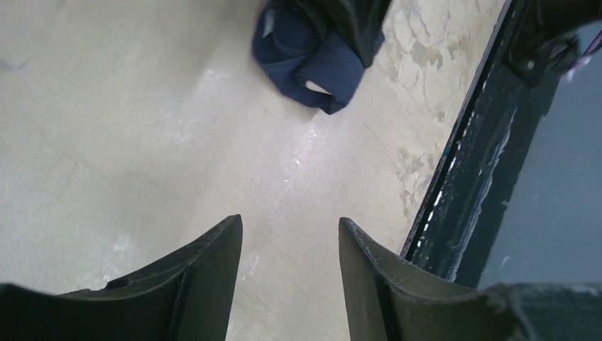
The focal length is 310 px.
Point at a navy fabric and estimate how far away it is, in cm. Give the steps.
Pixel: (297, 60)
Opposite edges: (255, 29), (354, 90)
Size in the image = sqrt((354 - 255)^2 + (90 - 29)^2) = 116 px
Real size: about 10.0 cm
Depth = focal length * real size / size in the image = 310 * 10.0 / 116 = 26.7 cm
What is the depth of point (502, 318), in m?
0.034
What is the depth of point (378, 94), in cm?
32.2
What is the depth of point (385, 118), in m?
0.326
